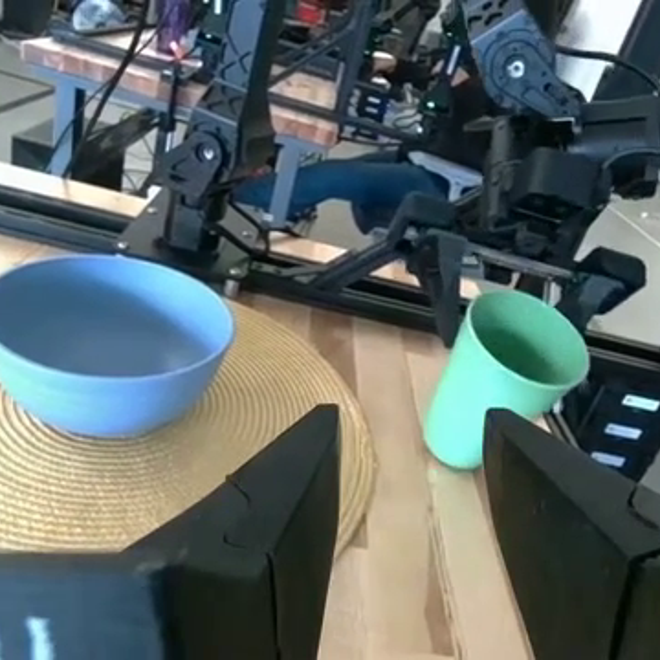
> If the gripper moved left, as seen from its wrist camera, would that carry it toward the green cup?
no
> If the green cup slid a bit leftward in the camera's view, would the room between it and the gripper become larger or smaller?
smaller
> Does the left side of the frame lie nearer to the blue bowl located at x=105, y=330 than the right side does?
yes
